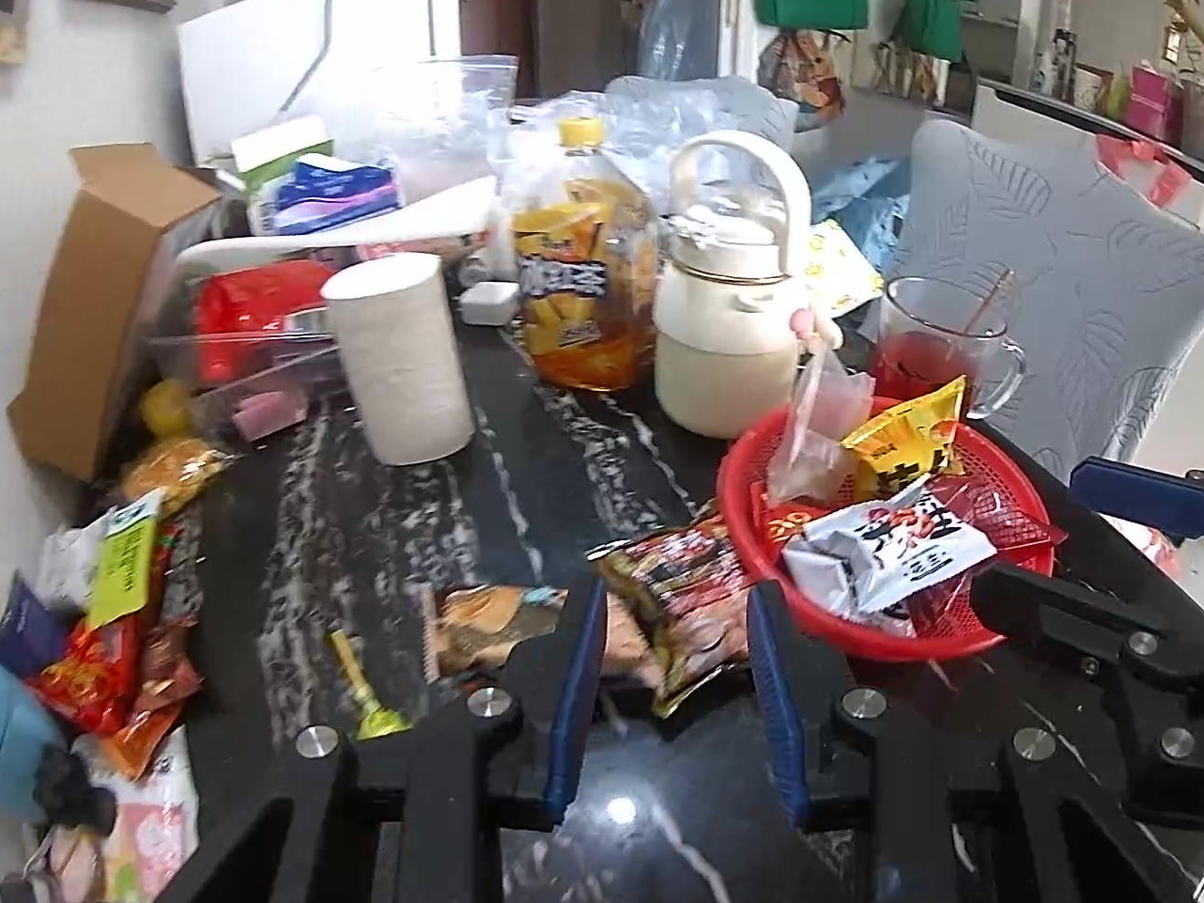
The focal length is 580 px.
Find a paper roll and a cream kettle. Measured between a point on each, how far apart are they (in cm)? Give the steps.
Paper roll: at (389, 308), depth ≈ 29.9 cm
Cream kettle: at (728, 300), depth ≈ 31.9 cm
Offset in the image plane ≈ 19.5 cm
Depth offset = 31.9 - 29.9 = 2.0 cm
Total distance = √(offset in the image plane² + depth offset²) = √(19.5² + 2.0²) = 19.6 cm
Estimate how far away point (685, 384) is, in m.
0.365
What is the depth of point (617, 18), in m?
2.324
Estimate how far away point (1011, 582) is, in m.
0.118
